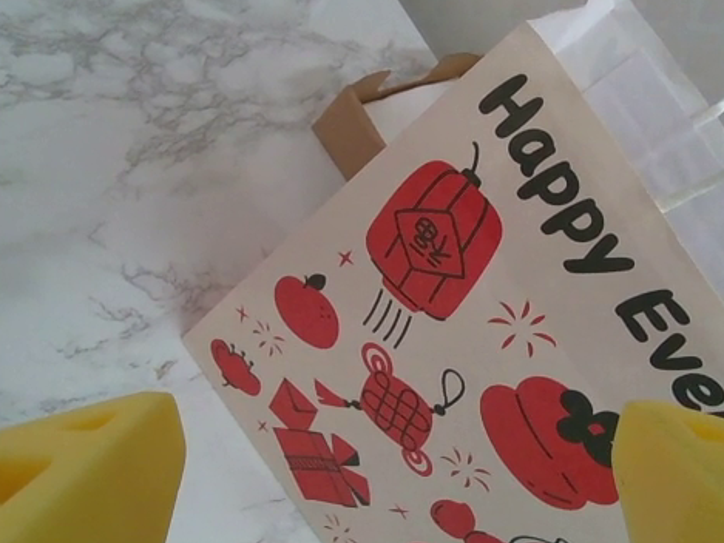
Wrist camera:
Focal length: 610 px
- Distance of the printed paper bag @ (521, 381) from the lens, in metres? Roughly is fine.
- 0.21m
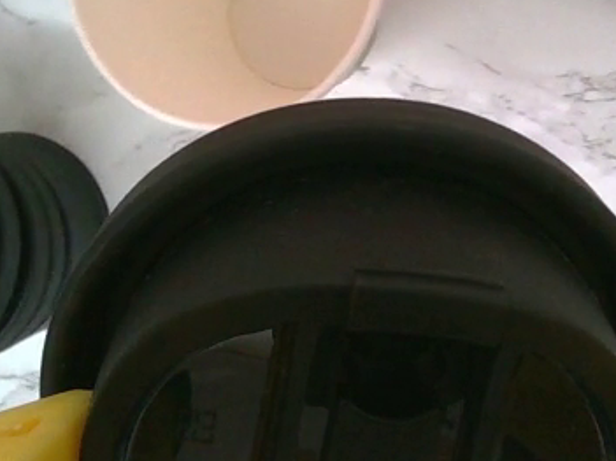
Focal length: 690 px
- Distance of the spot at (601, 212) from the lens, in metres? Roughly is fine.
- 0.08m
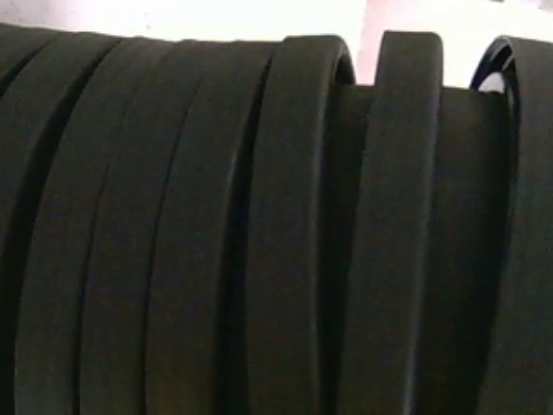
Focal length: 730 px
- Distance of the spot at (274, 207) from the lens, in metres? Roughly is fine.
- 0.09m
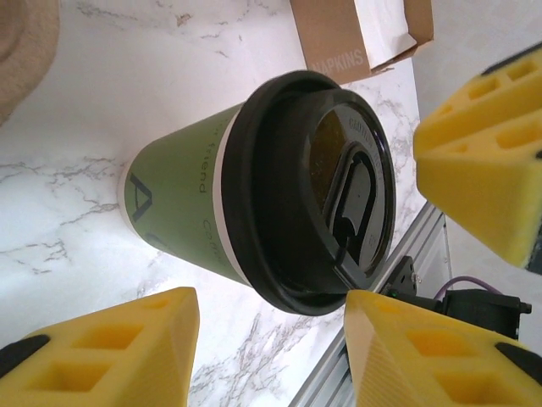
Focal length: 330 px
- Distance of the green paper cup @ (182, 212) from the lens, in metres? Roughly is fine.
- 0.12m
